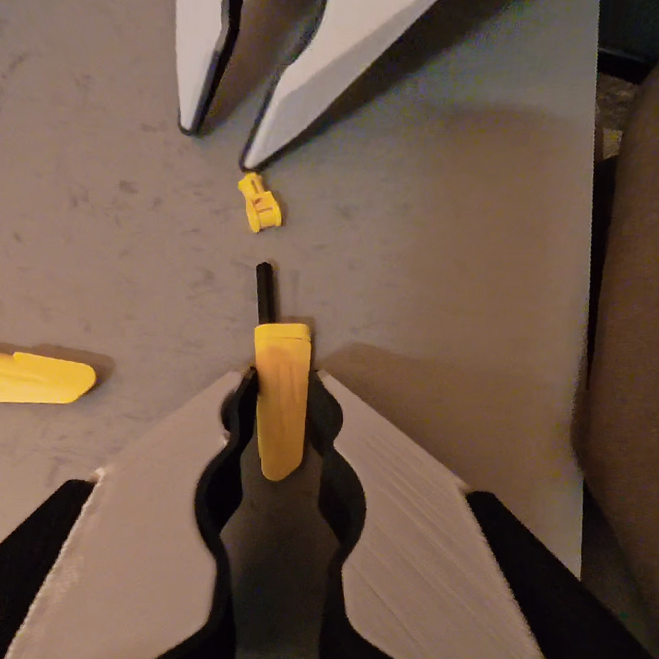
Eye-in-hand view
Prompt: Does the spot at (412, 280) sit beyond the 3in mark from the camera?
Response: Yes

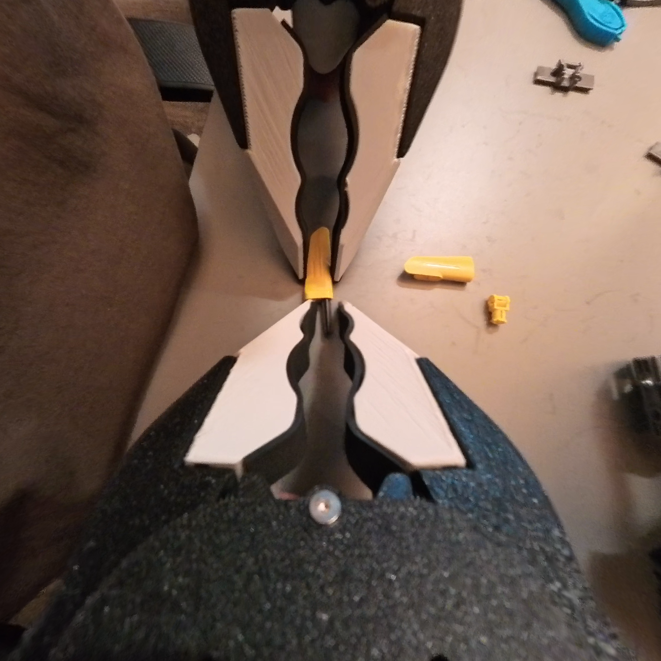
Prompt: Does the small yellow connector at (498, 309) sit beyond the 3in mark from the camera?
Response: Yes

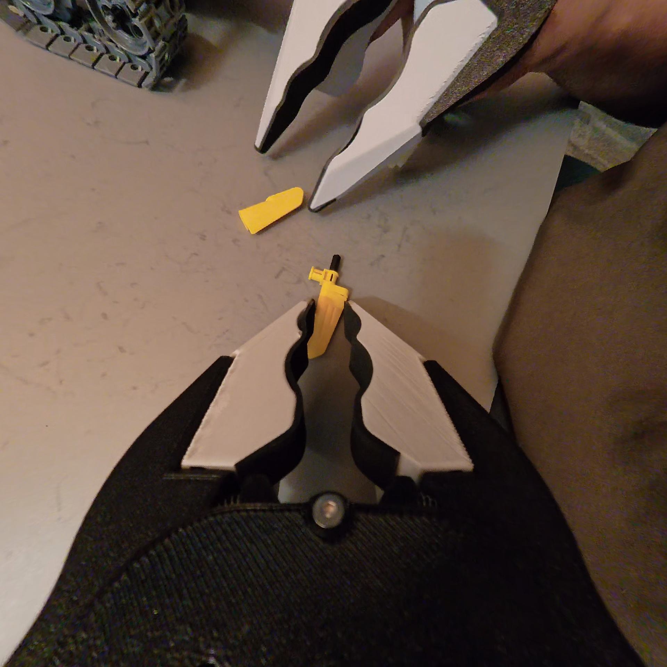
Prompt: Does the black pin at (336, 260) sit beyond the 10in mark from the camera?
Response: No

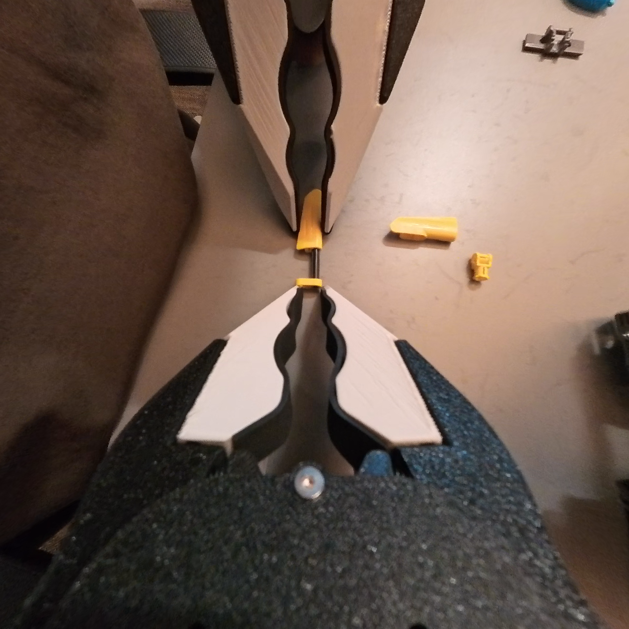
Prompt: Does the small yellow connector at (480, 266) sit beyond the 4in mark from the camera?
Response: Yes

